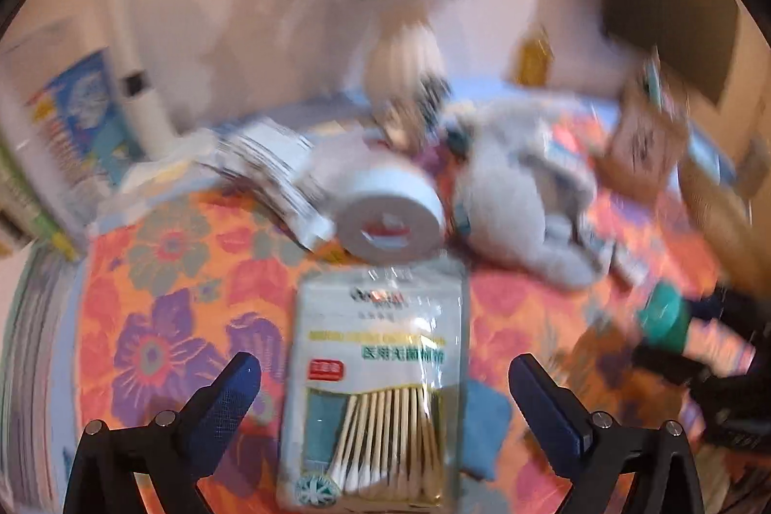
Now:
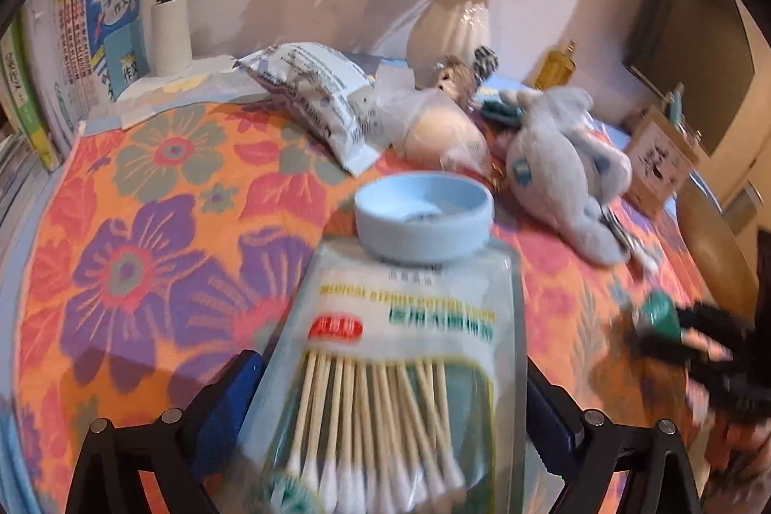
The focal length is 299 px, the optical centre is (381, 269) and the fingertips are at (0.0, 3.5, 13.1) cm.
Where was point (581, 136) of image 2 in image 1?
[536, 155]
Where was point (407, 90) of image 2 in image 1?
[356, 147]
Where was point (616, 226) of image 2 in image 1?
[588, 244]
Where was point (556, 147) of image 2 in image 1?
[491, 187]
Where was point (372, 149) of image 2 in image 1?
[326, 219]
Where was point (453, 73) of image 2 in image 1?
[397, 114]
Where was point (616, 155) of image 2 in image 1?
[571, 173]
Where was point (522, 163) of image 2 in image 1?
[460, 210]
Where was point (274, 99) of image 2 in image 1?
[241, 185]
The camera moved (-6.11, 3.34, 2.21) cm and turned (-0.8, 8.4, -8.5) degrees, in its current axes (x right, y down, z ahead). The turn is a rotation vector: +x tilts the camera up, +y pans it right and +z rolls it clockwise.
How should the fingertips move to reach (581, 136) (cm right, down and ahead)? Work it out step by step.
Same point in image 1: (536, 155)
Lens distortion: too large to triangulate
Depth ≈ 18.1 cm
Right of the camera ≈ 15.9 cm
Down from the camera ≈ -10.6 cm
From the fingertips = (right, down, depth) - fingertips = (15.9, -10.6, 18.1) - (0.0, 3.5, 13.1) = (15.9, -14.1, 5.0) cm
If I closed now, would that point be between the fingertips? no
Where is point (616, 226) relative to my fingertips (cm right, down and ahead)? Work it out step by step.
Same point in image 1: (588, 244)
Lens distortion: too large to triangulate
Depth ≈ 18.1 cm
Right of the camera ≈ 18.6 cm
Down from the camera ≈ -3.4 cm
From the fingertips = (right, down, depth) - fingertips = (18.6, -3.4, 18.1) - (0.0, 3.5, 13.1) = (18.6, -6.9, 5.0) cm
If I closed now, would that point be between the fingertips? no
